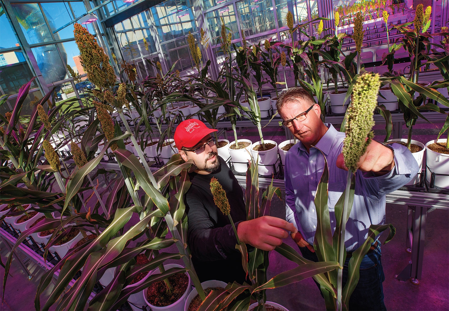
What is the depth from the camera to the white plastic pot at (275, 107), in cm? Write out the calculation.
Edge pixels: (273, 97), (275, 115)
Real span parallel to the image plane ≈ 20.8 cm
Apparent span = sqrt((275 - 273)^2 + (115 - 97)^2) = 18 px
Focal length ≈ 230 px
Distance from the camera = focal length * real span / apparent span = 230 * 20.8 / 18 = 265.8 cm
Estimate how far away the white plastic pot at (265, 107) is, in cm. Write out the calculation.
Edge pixels: (263, 97), (266, 117)
Real span parallel to the image plane ≈ 21.2 cm
Apparent span = sqrt((266 - 263)^2 + (117 - 97)^2) = 20 px
Distance from the camera = focal length * real span / apparent span = 230 * 21.2 / 20 = 243.8 cm
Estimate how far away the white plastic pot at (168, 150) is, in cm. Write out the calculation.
Edge pixels: (165, 139), (165, 163)
Real span parallel to the image plane ≈ 22.0 cm
Apparent span = 163 - 139 = 24 px
Distance from the camera = focal length * real span / apparent span = 230 * 22.0 / 24 = 210.8 cm
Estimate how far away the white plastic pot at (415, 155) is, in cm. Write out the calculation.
Edge pixels: (398, 138), (418, 183)
Real span parallel to the image plane ≈ 25.0 cm
Apparent span = sqrt((418 - 398)^2 + (183 - 138)^2) = 49 px
Distance from the camera = focal length * real span / apparent span = 230 * 25.0 / 49 = 117.3 cm
